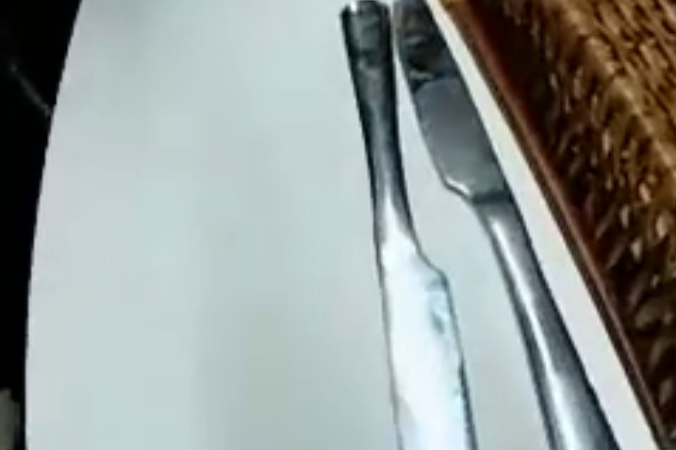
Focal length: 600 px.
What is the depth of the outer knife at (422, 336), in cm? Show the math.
Real size ≈ 1.8 cm
Edge pixels: (389, 342), (456, 332)
Size in the image = √((456 − 389)² + (342 − 332)²) = 68 px
Distance = focal length × real size ÷ size in the image = 600 × 1.8 ÷ 68 = 15.9 cm
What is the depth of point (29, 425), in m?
0.158
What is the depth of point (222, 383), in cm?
16.0
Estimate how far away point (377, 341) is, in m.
0.161
